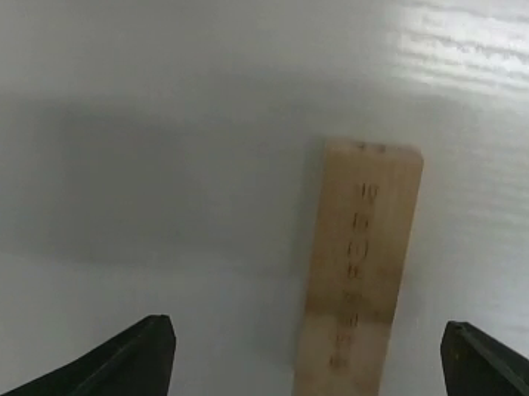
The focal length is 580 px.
(1) For the pale plank located at (x=358, y=275), what's the left/right correction for the gripper? Use cm.
Solution: 1.5 cm right
(2) Project the fingertip-to-pale plank located at (x=358, y=275) vector onto the approach axis: how long is it?
1: 4.2 cm
2: 1.5 cm
3: 2.5 cm
Solution: 2: 1.5 cm
